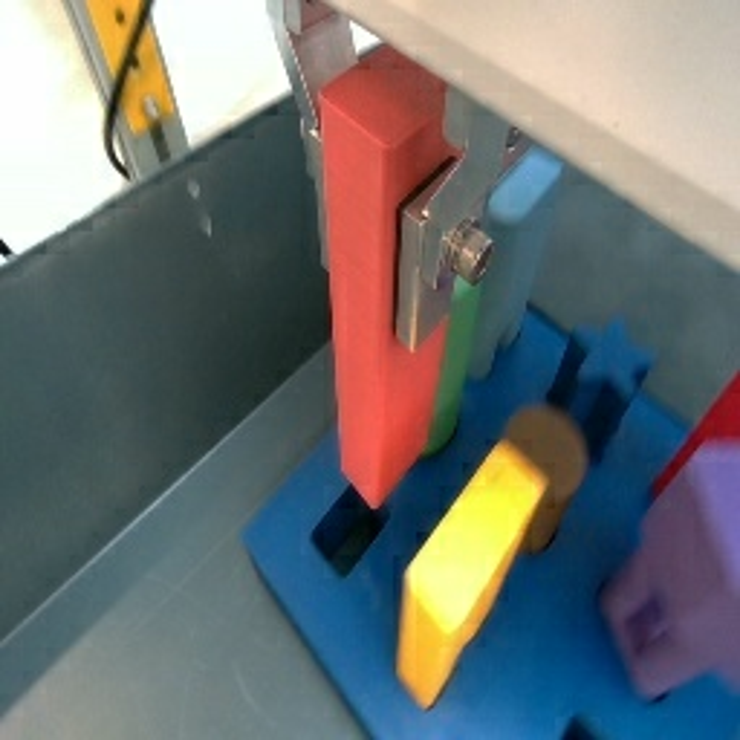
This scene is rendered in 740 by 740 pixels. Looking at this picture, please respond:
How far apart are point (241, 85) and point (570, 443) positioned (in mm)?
332

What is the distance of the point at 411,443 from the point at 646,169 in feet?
0.504

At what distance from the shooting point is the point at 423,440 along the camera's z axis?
0.221 m

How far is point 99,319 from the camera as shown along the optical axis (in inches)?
10.41

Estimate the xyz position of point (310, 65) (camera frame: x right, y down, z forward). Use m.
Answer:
(-0.014, -0.062, 0.121)

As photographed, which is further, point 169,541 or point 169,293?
point 169,541

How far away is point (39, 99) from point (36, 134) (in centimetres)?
1.7

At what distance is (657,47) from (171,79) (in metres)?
0.362

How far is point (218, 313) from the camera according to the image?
31.5cm

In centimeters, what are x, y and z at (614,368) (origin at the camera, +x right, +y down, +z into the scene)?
(13.8, -0.1, 24.4)

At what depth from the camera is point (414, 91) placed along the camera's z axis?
11.5 cm

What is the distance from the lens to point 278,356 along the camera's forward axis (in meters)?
0.362

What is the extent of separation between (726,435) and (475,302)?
12.4 cm

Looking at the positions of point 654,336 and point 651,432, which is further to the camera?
point 654,336

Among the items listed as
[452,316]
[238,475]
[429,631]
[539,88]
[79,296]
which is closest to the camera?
[539,88]

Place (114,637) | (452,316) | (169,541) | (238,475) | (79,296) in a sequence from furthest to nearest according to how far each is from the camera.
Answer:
(238,475)
(169,541)
(114,637)
(79,296)
(452,316)

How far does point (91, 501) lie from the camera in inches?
11.58

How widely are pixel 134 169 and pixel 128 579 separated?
21.3cm

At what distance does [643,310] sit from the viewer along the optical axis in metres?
0.348

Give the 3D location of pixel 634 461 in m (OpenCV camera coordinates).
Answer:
(0.168, 0.042, 0.275)

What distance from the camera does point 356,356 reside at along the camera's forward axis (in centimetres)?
16.0

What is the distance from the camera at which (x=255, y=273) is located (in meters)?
0.326

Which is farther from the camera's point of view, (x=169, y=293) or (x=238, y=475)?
(x=238, y=475)
